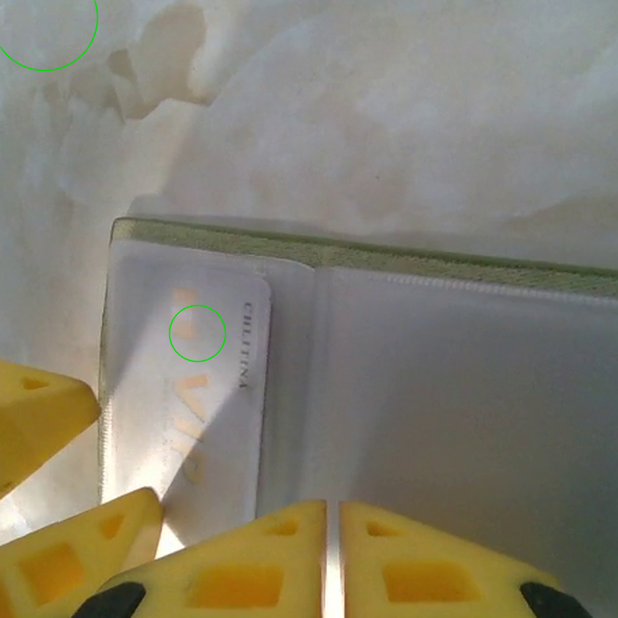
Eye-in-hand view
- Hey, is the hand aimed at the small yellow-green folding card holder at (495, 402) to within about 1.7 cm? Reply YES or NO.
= NO
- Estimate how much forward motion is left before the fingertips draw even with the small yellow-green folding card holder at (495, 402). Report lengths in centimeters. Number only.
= 0.7
